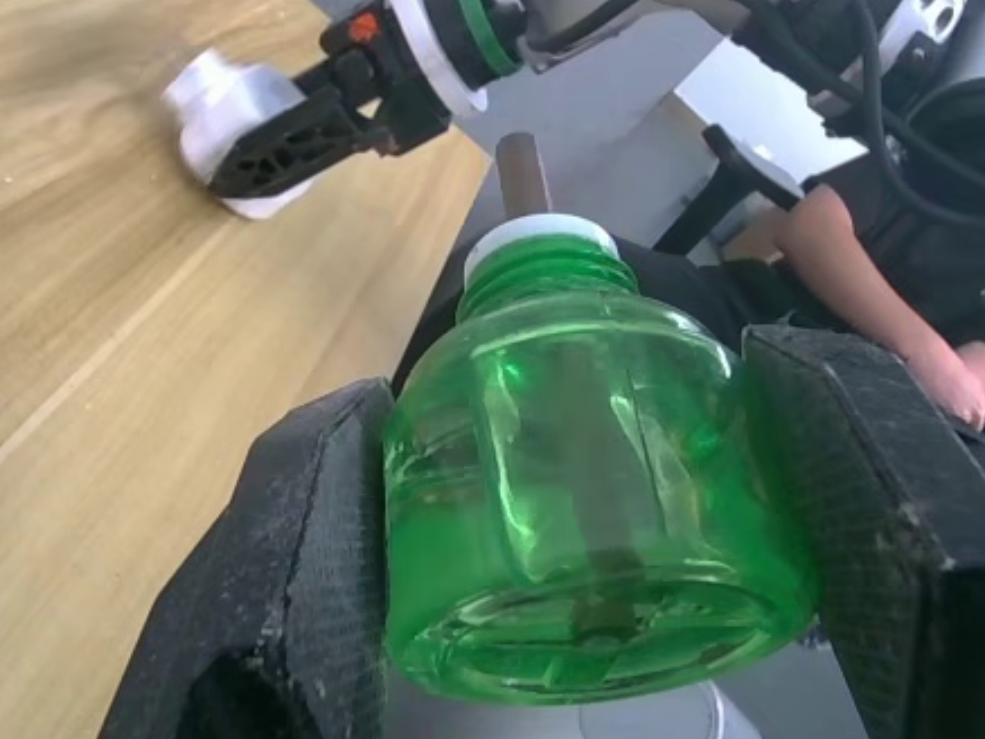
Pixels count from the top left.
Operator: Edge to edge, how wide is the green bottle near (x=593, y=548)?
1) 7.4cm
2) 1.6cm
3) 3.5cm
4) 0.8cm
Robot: 3)
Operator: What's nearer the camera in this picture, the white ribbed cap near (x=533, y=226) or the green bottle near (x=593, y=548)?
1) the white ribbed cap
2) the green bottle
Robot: 2)
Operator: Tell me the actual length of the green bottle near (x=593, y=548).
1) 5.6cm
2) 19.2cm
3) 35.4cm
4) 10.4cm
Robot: 1)
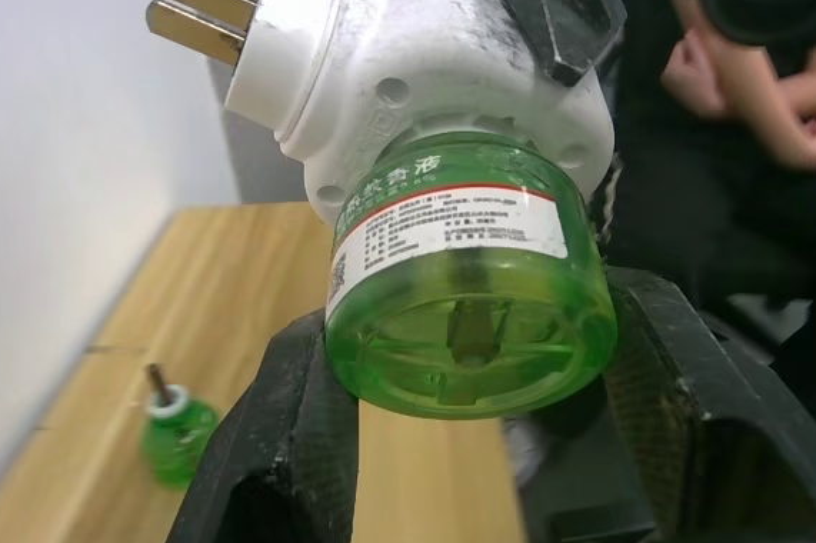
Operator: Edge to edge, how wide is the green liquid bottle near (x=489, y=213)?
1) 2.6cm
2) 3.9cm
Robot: 2)
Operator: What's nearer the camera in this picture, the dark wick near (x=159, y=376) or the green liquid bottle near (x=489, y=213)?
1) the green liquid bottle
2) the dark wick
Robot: 1)
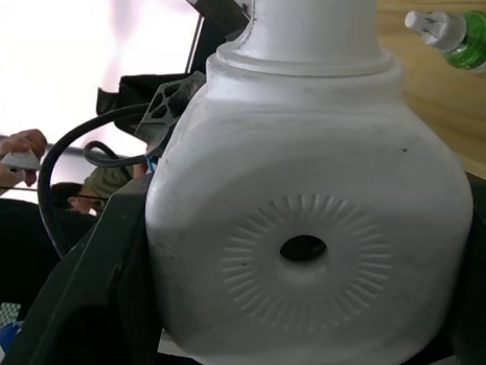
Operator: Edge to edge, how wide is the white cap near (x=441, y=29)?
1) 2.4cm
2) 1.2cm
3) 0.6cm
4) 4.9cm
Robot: 1)
